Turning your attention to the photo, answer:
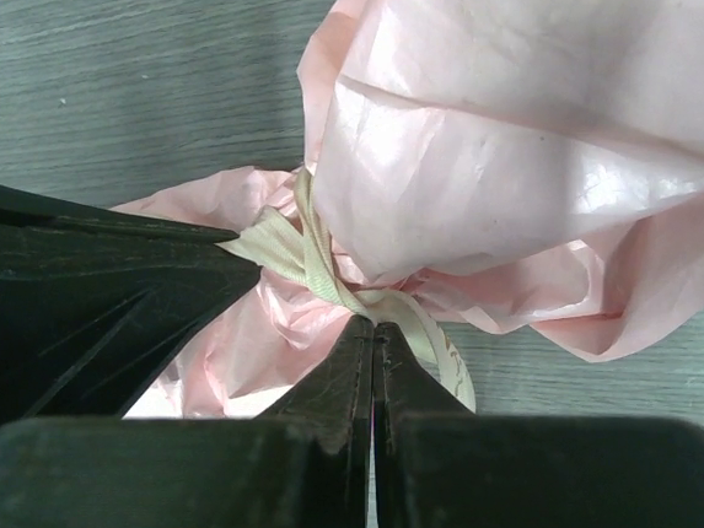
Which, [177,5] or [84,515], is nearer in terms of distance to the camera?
[84,515]

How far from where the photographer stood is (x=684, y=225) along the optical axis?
0.334 ft

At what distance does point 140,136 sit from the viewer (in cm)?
22.2

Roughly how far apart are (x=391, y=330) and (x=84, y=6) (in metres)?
0.190

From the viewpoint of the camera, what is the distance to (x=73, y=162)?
23.7cm

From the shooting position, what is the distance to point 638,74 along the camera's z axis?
0.082 m

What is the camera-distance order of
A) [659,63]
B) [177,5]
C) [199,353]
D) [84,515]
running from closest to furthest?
1. [84,515]
2. [659,63]
3. [199,353]
4. [177,5]

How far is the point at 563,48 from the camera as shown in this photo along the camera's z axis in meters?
0.083

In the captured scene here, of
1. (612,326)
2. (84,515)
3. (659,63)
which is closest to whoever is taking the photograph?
(84,515)

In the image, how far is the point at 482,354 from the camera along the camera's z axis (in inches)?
7.18

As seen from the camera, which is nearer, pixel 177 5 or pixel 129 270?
pixel 129 270

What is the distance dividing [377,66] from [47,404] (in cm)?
11.0

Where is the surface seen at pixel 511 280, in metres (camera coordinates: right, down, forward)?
(0.040, 0.004, 0.130)

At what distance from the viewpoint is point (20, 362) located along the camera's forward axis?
12.6cm

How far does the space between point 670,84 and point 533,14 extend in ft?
0.081

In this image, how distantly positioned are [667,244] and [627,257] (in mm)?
11

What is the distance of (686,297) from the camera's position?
108mm

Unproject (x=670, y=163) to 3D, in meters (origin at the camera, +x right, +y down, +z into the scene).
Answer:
(0.052, -0.016, 0.084)

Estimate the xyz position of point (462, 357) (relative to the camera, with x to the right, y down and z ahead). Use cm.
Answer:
(3.9, 3.3, 18.5)

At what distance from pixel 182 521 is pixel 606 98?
0.085 m

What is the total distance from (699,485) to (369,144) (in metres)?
0.081

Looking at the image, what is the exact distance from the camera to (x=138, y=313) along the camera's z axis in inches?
5.74

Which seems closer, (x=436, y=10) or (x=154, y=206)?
(x=436, y=10)
